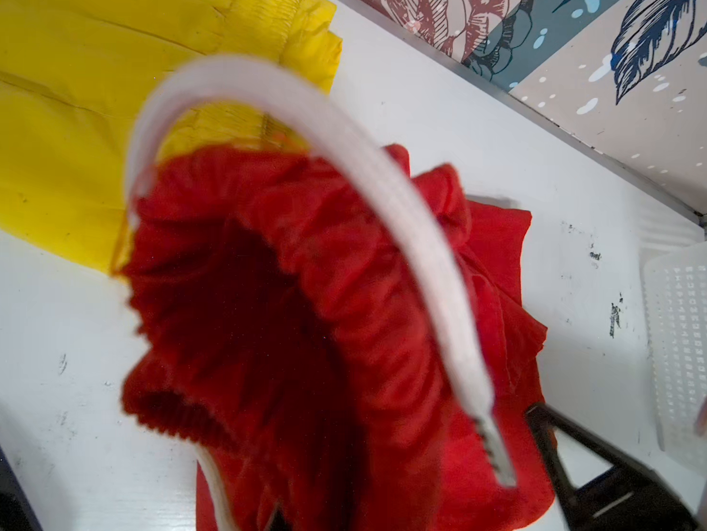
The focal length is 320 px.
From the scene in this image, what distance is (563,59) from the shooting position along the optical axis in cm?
43.2

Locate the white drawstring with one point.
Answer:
(382, 186)

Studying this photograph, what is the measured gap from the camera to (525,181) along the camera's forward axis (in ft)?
1.466

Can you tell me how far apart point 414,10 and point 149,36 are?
1.003 feet

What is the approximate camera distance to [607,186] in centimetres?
53.6

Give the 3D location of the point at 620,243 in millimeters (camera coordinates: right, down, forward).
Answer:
(413, -32, 536)

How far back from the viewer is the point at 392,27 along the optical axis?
0.390 metres

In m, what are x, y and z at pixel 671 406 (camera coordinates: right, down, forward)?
(0.457, 0.191, 0.507)

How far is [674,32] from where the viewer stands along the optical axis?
15.33 inches

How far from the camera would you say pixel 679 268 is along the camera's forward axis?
19.73 inches

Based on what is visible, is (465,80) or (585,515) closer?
(585,515)

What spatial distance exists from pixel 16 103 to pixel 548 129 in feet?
1.978

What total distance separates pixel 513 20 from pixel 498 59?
1.94 inches

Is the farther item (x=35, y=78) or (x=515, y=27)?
(x=515, y=27)

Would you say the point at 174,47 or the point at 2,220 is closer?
the point at 2,220

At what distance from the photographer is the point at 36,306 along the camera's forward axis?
20.1cm

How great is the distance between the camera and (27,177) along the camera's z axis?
17.7 cm

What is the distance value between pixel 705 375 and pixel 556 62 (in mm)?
434
